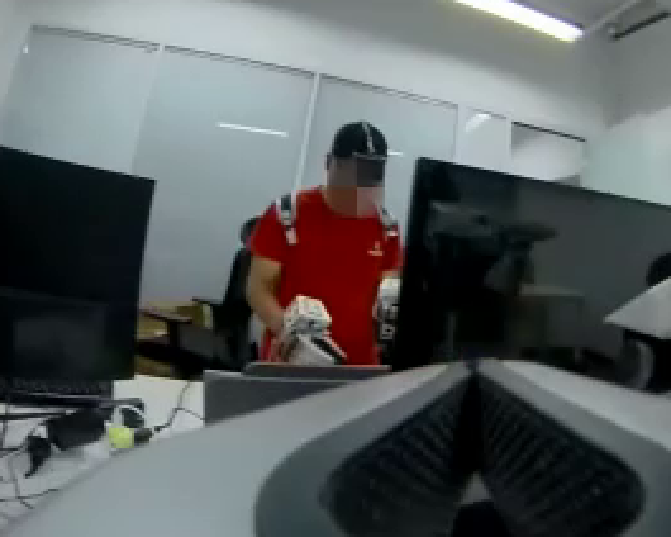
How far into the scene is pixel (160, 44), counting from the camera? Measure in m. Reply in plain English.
2.54 m from the camera.
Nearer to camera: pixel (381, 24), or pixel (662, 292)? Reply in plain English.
Pixel (662, 292) is closer to the camera.
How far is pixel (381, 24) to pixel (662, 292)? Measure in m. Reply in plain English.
Just about 3.14 m.
